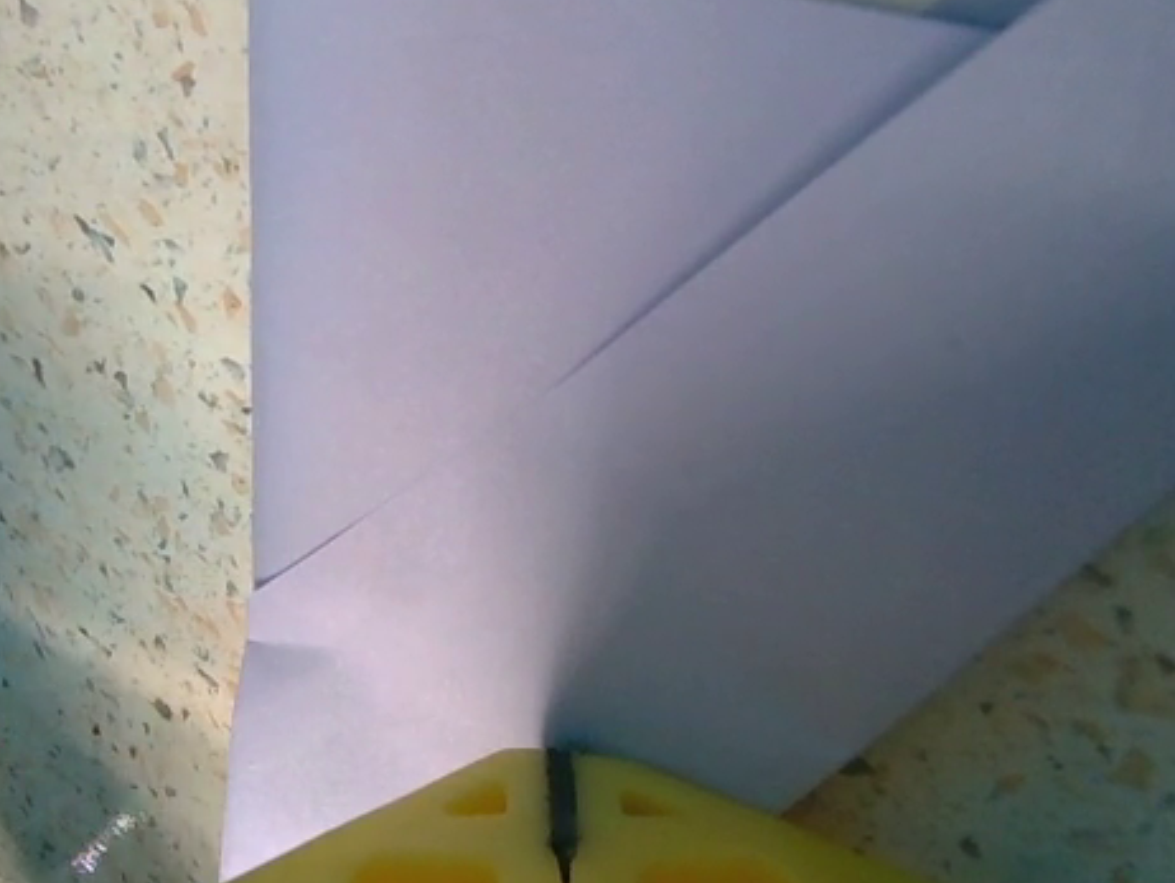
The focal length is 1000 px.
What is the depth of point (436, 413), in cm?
8.7
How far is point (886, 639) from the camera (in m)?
0.070
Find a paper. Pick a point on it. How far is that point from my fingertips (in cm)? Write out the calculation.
Where the fingertips would meet: at (573, 802), depth ≈ 9.3 cm
Paper: at (710, 563), depth ≈ 7.6 cm
Forward = object depth - fingertip depth = 7.6 - 9.3 = -1.7 cm
Right of the fingertips ≈ 1.0 cm
Down from the fingertips ≈ -2.5 cm
Straight-line distance = sqrt(forward^2 + right^2 + down^2) = sqrt((-1.7)^2 + 1.0^2 + (-2.5)^2) = 3.2 cm
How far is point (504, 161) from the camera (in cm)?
7.4
